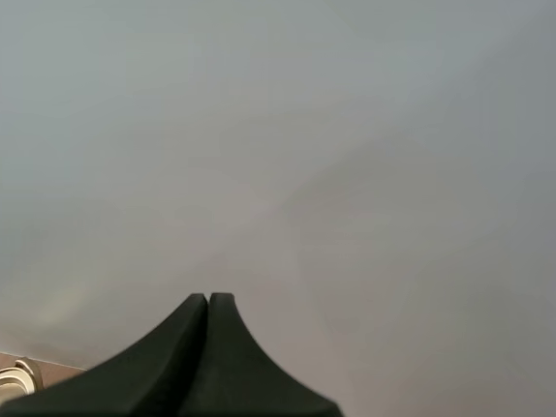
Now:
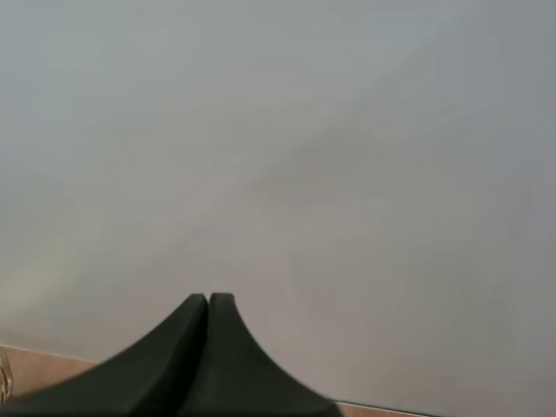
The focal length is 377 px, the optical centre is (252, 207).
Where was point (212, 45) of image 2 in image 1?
[245, 71]
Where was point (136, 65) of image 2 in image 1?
[171, 91]
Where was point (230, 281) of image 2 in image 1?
[260, 299]
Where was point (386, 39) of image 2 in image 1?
[416, 61]
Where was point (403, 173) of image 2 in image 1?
[436, 192]
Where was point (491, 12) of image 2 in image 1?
[525, 31]
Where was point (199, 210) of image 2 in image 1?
[230, 229]
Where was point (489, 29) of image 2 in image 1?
[524, 48]
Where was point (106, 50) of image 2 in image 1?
[143, 78]
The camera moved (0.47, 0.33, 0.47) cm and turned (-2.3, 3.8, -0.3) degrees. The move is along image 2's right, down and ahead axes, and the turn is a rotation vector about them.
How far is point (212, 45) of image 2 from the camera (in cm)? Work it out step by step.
In image 1: (245, 71)
Lens distortion: small
Corrected for the turn = (245, 71) rotated by (2.3, -3.8, 0.3) degrees = (220, 53)
Shift in x = 220 − 212 = 8 px, too small to triangulate
Estimated depth ≈ 22.5 cm
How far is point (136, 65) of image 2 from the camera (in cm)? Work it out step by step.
In image 1: (171, 91)
Lens distortion: small
Corrected for the turn = (171, 91) rotated by (2.3, -3.8, 0.3) degrees = (144, 72)
Shift in x = 144 − 136 = 8 px, too small to triangulate
Estimated depth ≈ 24.5 cm
